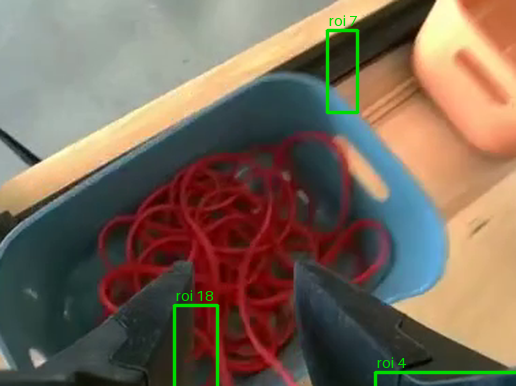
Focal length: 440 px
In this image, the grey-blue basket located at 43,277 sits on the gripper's left.
